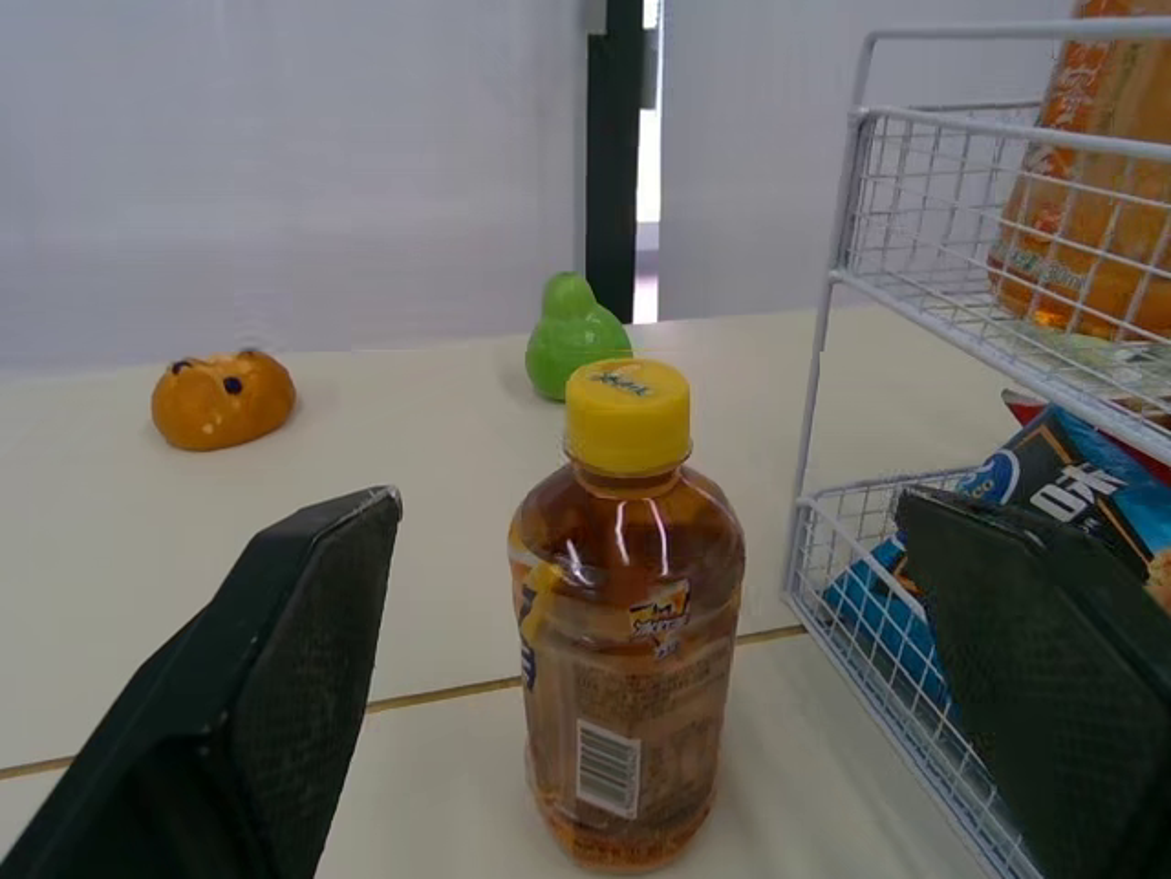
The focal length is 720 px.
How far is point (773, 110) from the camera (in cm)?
76.5
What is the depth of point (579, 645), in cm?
17.6
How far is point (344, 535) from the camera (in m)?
0.081
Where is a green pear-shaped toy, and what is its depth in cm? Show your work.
Location: (577, 334)
Edges: (525, 361), (602, 308)
Apparent size = sqrt((602 - 525)**2 + (361 - 308)**2) = 93 px
Physical size ~ 6.4 cm
Depth = focal length * physical size / apparent size = 720 * 6.4 / 93 = 49.5 cm
